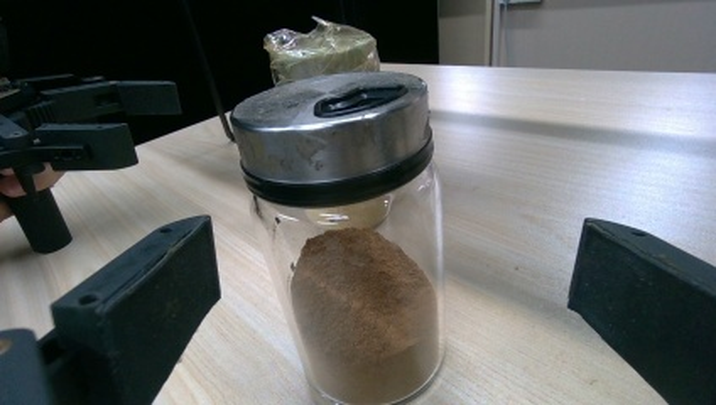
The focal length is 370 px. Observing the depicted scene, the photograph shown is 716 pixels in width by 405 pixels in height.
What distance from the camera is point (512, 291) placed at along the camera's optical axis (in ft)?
0.564

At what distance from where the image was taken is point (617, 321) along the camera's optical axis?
0.079 m

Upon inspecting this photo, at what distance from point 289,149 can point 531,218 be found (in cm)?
17.9

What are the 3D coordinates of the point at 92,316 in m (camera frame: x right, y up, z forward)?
(-0.036, -0.016, 0.050)

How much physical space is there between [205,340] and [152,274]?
131 mm

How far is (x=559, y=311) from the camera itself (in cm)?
15.8

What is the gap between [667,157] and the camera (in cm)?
25.1

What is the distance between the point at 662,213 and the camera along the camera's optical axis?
0.665 feet

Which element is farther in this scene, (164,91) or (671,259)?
(164,91)

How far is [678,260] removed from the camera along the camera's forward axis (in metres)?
0.070

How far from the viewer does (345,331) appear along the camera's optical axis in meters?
0.113

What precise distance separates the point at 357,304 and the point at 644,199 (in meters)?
0.204

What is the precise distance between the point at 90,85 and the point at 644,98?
472 millimetres

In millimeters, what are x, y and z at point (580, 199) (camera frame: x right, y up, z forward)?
(137, 2, 225)

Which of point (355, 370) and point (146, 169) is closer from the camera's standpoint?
point (355, 370)

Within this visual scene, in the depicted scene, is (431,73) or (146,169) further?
(431,73)

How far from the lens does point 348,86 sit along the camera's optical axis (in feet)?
0.343
